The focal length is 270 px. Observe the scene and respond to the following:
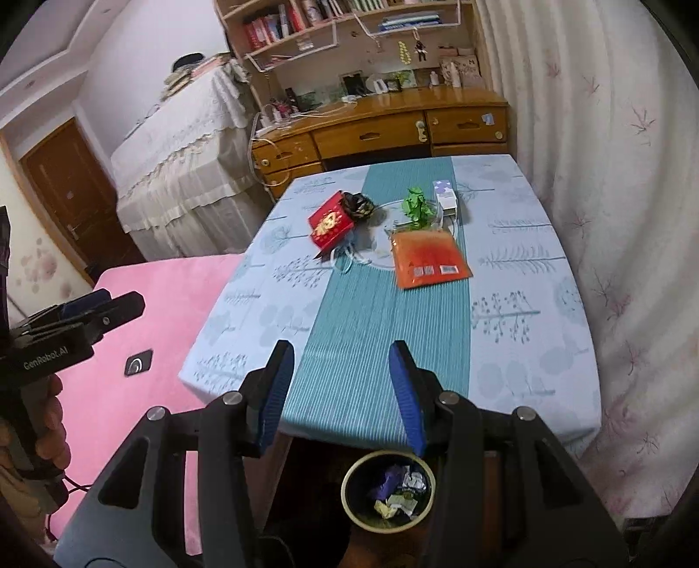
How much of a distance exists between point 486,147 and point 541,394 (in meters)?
1.028

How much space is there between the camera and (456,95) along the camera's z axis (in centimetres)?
91.3

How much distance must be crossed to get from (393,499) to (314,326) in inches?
24.09

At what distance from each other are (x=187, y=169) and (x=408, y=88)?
1.357m

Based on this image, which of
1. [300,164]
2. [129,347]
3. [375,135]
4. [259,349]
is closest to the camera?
[259,349]

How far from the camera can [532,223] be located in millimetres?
407

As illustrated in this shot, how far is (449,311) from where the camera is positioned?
35.4cm

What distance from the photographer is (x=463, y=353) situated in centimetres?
30.5

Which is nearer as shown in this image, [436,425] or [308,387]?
[436,425]

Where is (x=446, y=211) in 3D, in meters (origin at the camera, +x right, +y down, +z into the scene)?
(0.195, -0.120, 0.468)

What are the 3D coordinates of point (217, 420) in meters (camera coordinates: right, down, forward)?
(-0.038, 0.044, 0.066)

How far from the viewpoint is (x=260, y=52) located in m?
0.994

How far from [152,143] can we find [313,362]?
77.70 inches

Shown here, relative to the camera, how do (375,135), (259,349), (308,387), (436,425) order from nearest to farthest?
(436,425)
(308,387)
(259,349)
(375,135)

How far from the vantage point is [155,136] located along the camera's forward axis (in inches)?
53.23

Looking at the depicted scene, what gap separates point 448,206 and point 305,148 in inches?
36.35

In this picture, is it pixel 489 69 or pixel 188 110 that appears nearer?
pixel 489 69

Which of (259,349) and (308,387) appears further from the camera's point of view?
(259,349)

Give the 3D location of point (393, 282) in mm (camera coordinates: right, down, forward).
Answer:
(81, 11, 423)

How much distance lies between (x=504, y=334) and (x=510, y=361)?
0.131 feet

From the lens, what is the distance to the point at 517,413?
0.066 meters

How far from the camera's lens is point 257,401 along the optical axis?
79mm

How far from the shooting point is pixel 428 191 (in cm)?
56.8
